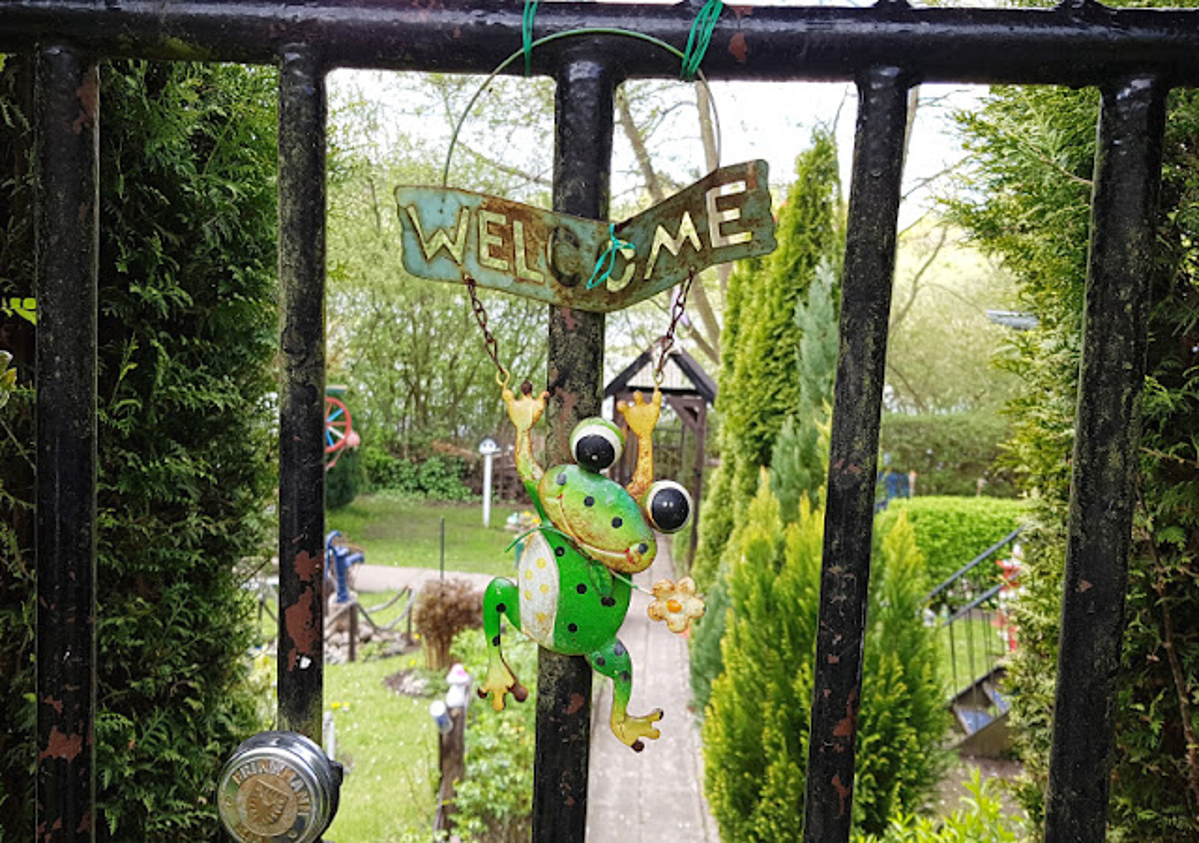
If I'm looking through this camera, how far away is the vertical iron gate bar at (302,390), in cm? 69.5
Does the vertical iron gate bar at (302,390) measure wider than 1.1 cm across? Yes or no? Yes
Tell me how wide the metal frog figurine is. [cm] 11.7
